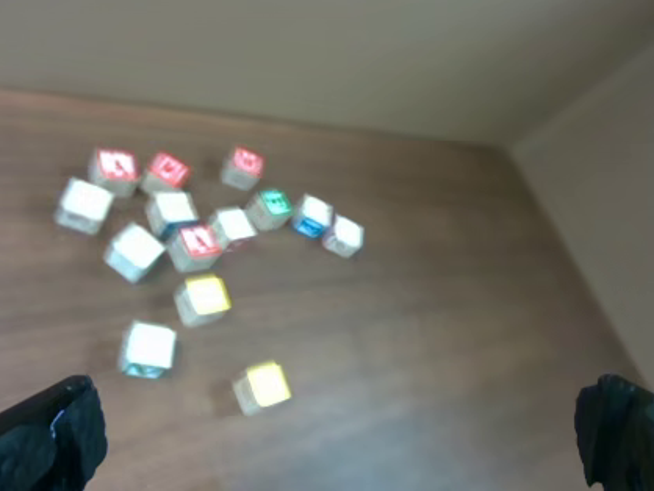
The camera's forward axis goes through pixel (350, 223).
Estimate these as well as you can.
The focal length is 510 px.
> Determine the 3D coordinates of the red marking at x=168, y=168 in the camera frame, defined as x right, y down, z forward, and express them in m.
(-0.168, -0.051, 0.472)
